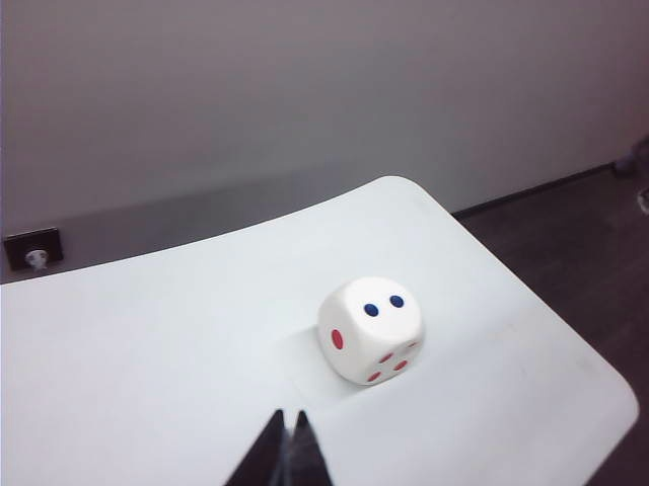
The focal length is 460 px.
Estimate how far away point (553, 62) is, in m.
1.342
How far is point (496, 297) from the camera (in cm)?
62.7
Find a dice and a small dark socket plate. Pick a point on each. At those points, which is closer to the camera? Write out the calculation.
Dice: pixel (372, 328), depth ≈ 42.2 cm
Small dark socket plate: pixel (33, 250), depth ≈ 86.5 cm
Comparison: 42.2 < 86.5
Answer: dice
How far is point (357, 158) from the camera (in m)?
1.195
